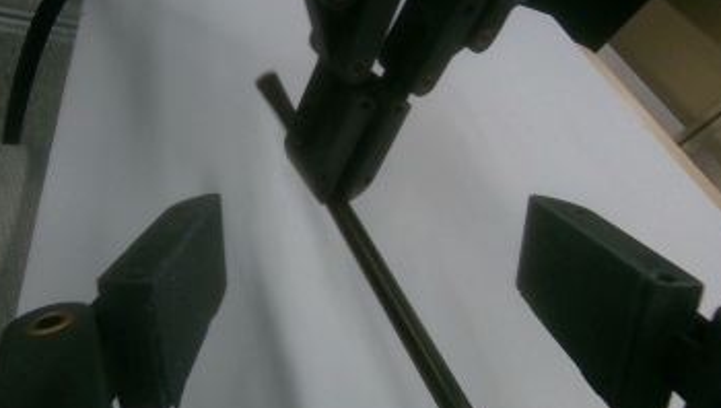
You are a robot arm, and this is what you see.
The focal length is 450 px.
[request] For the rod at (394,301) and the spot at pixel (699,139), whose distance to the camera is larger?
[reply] the spot at pixel (699,139)
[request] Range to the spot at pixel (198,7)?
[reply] around 270 mm
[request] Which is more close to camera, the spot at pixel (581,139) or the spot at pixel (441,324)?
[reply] the spot at pixel (441,324)
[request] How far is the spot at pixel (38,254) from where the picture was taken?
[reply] around 146 mm
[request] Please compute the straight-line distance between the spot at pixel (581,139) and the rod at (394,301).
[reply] around 312 mm
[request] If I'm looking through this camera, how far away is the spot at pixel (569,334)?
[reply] around 90 mm
